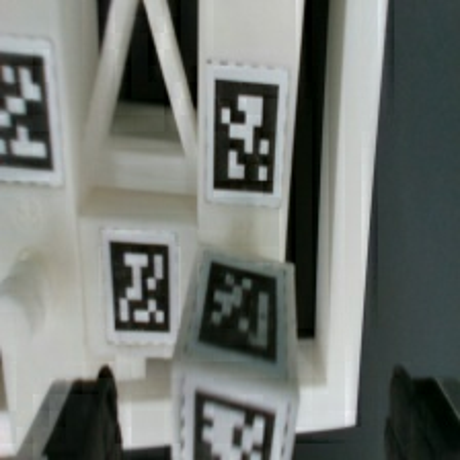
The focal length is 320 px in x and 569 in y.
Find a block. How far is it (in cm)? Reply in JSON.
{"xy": [235, 393], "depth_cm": 8.0}
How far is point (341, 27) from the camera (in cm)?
16.6
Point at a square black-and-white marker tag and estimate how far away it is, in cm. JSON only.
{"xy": [29, 130], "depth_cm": 10.3}
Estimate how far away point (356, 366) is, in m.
0.20
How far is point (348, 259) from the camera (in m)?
0.19
